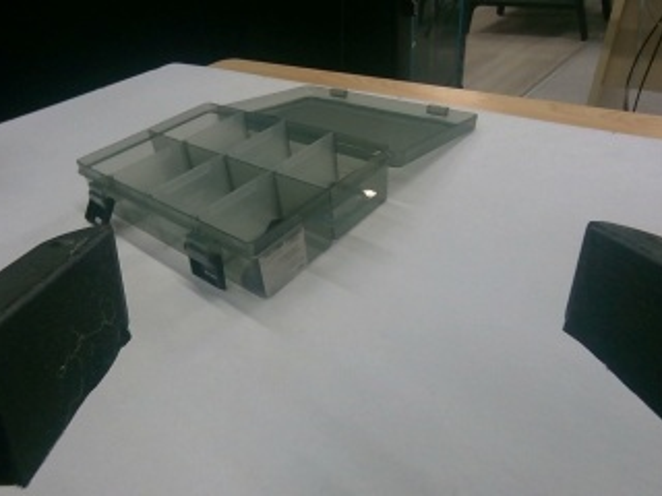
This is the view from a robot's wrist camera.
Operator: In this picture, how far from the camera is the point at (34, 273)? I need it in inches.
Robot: Depth: 2.6 inches.
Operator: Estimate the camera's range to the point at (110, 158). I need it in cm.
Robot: Looks like 33.8 centimetres.
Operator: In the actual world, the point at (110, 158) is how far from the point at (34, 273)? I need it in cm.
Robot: The distance is about 30.7 centimetres.
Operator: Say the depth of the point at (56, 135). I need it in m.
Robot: Its depth is about 0.488 metres.
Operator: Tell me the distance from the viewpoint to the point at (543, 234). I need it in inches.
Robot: Estimated at 11.0 inches.
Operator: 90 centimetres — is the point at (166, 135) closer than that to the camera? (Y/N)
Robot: Y
